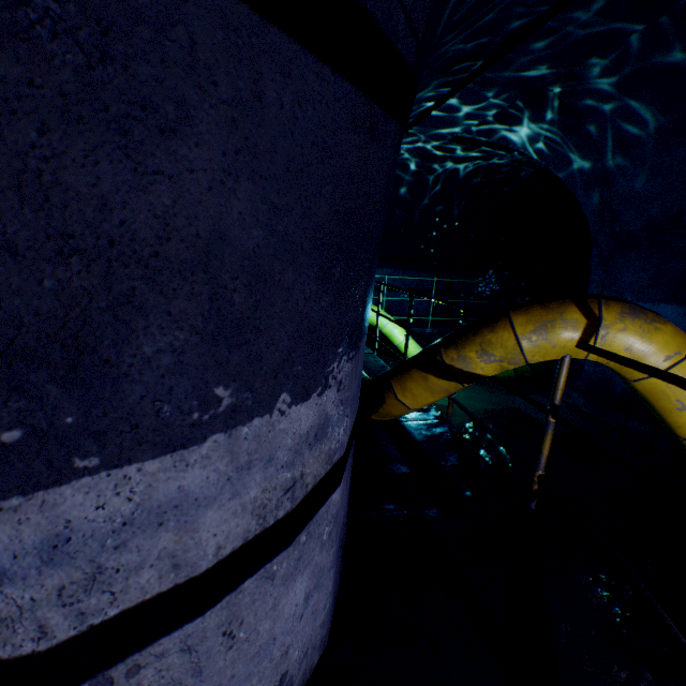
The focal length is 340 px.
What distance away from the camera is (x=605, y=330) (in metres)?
2.01

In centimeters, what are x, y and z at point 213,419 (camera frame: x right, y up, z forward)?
(-27, -16, 71)

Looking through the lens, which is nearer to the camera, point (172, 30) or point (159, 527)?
point (172, 30)

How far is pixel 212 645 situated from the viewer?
2.83 feet

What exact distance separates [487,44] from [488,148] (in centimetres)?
327

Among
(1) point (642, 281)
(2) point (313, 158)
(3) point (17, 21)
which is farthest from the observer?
(1) point (642, 281)

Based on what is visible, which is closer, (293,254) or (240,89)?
(240,89)

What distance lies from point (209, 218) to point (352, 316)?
572 millimetres

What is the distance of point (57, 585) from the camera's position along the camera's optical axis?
594mm

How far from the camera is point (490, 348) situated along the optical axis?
2293 mm

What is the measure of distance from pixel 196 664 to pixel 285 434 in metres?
0.59

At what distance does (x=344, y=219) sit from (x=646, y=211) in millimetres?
5603

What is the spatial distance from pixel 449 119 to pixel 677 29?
265cm

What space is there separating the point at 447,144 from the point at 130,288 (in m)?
7.22

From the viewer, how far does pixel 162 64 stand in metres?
0.47

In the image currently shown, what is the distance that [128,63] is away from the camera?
0.45 metres

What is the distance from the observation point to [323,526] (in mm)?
1229

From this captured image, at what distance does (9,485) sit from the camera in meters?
0.51

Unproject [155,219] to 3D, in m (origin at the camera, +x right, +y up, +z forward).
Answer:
(-0.29, 0.19, 0.53)

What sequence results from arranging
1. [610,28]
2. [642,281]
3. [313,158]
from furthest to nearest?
[642,281] > [610,28] > [313,158]

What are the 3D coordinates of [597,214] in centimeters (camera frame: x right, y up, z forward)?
(384, 193, 518)

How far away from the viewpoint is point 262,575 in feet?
3.12

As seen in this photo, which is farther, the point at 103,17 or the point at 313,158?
the point at 313,158
